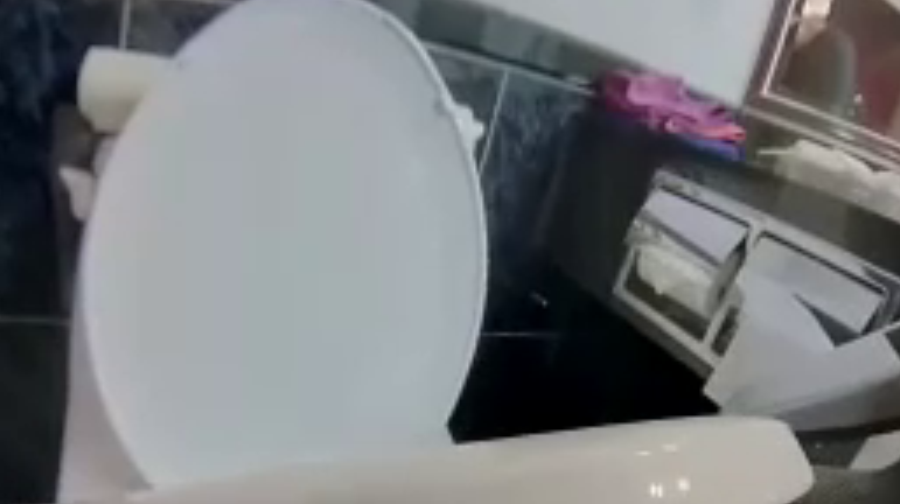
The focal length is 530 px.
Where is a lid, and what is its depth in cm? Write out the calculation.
Pixel: (281, 267)
Endpoints: (81, 257), (481, 204)
Size in the image = sqrt((481 - 81)^2 + (257 - 204)^2) = 403 px
Physical size: about 34.2 cm
Depth = focal length * physical size / size in the image = 530 * 34.2 / 403 = 45.0 cm
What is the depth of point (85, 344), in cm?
37.4
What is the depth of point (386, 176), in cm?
45.5
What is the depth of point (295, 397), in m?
0.466
